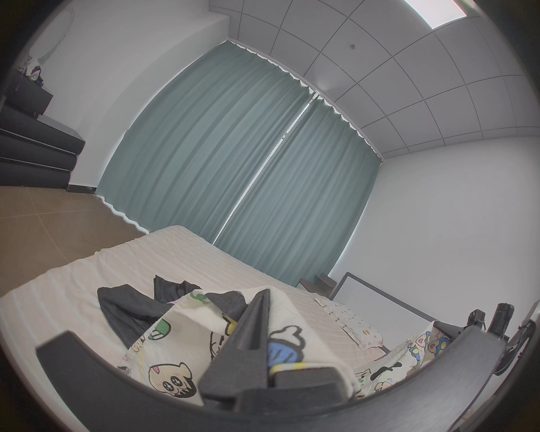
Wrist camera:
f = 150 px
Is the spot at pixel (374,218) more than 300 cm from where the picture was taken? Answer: No
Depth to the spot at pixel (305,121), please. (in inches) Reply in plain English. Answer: Seen from the camera, the spot at pixel (305,121) lies at a depth of 66.9 in.
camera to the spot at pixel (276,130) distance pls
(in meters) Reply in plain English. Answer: The z-distance from the camera to the spot at pixel (276,130) is 1.615 m.
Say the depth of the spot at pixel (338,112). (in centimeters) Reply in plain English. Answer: In this image, the depth of the spot at pixel (338,112) is roughly 183.2 cm.
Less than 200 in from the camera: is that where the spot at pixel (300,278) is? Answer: Yes
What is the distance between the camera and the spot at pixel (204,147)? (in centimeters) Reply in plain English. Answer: The spot at pixel (204,147) lies at roughly 144.2 cm from the camera.
